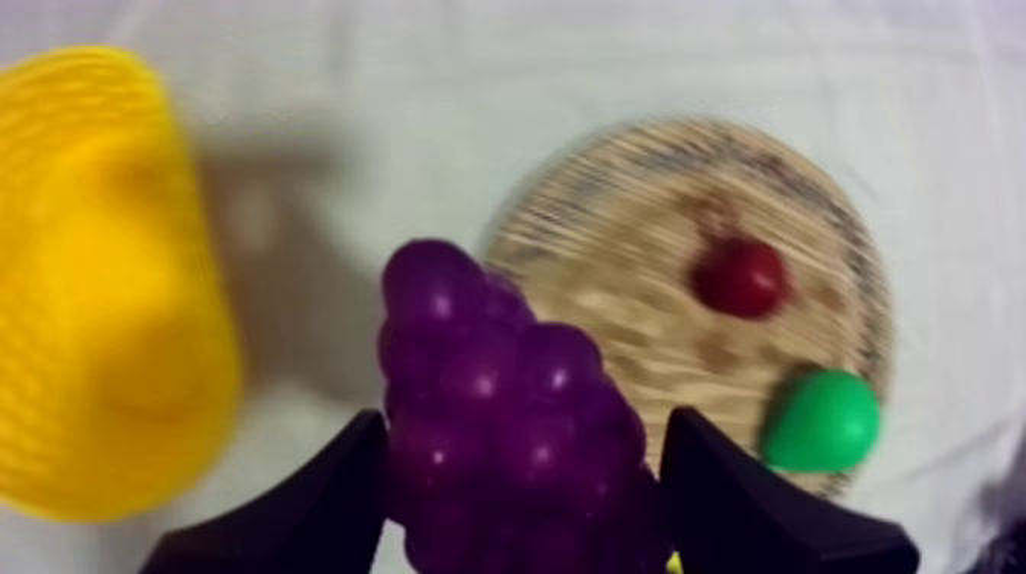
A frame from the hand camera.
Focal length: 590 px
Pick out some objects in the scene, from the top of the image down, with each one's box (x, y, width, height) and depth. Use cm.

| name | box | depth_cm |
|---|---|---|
| yellow plastic basket | [0, 47, 241, 474] | 32.8 |
| round wooden plate | [487, 121, 405, 346] | 36.1 |
| red toy fruit | [692, 237, 97, 82] | 33.1 |
| green toy fruit | [760, 369, 121, 104] | 33.4 |

